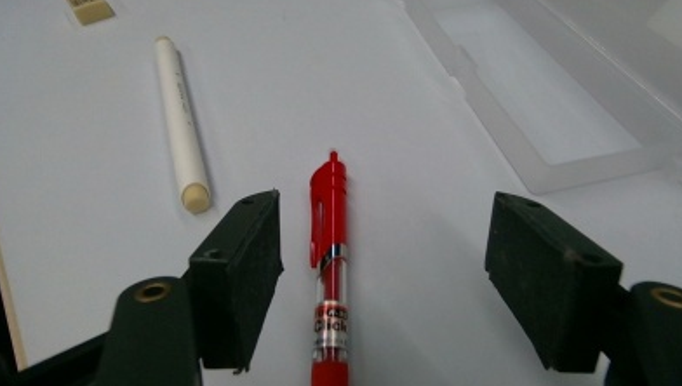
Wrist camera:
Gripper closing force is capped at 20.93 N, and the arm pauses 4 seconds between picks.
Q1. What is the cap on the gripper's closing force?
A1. 20.93 N

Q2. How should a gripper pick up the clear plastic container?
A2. Grip one of its edges gently, since thin plastic can flex or crack.

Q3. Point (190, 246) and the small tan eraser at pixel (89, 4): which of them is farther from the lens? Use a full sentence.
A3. Between point (190, 246) and the small tan eraser at pixel (89, 4), the more distant from the lens is the small tan eraser at pixel (89, 4).

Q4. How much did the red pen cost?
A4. I can't tell the pen's price from the photo.

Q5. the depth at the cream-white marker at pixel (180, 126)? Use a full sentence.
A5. Seen from the camera, the cream-white marker at pixel (180, 126) lies at a depth of 19.4cm.

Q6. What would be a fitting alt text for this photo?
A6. A red pen lies between two dark gripper jaws on a white surface, with a cream marker and a clear plastic container nearby.

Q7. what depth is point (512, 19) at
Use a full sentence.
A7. Point (512, 19) lies at roughly 26.1cm from the camera.

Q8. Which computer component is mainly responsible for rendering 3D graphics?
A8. The GPU (graphics processing unit)

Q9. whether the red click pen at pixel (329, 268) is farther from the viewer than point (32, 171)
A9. no

